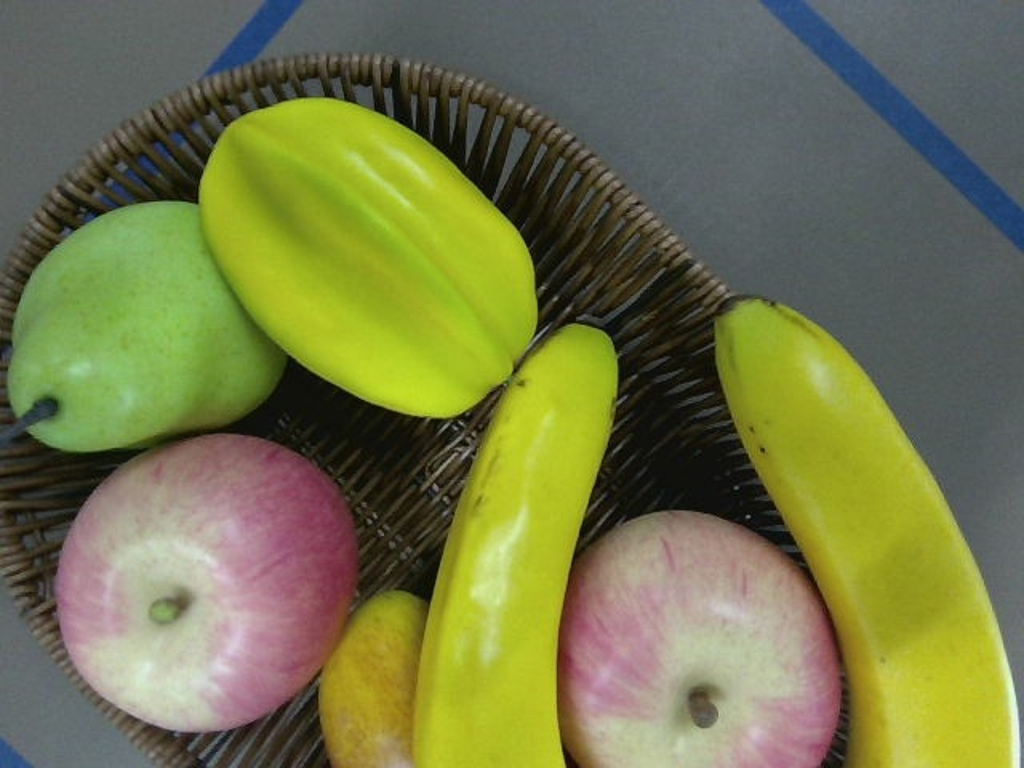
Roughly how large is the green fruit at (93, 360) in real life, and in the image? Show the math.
True size: about 5.8 cm
Opposite edges: (13, 408), (226, 283)
Apparent size = sqrt((226 - 13)^2 + (408 - 283)^2) = 247 px
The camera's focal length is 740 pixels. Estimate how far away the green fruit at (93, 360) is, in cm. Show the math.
Depth = focal length * true size / apparent size = 740 * 5.8 / 247 = 17.4 cm
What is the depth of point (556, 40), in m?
0.25
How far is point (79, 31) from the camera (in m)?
0.26
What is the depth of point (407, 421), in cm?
26.2
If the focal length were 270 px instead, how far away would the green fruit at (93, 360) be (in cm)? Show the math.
Depth = focal length * true size / apparent size = 270 * 5.8 / 247 = 6.3 cm
